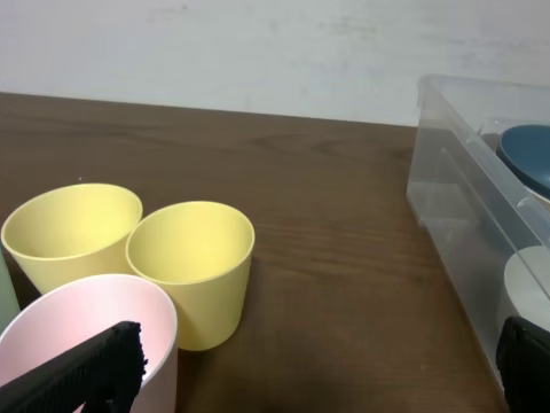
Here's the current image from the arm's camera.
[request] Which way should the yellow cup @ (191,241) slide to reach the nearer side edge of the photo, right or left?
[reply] left
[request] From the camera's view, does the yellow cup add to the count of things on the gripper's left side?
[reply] yes
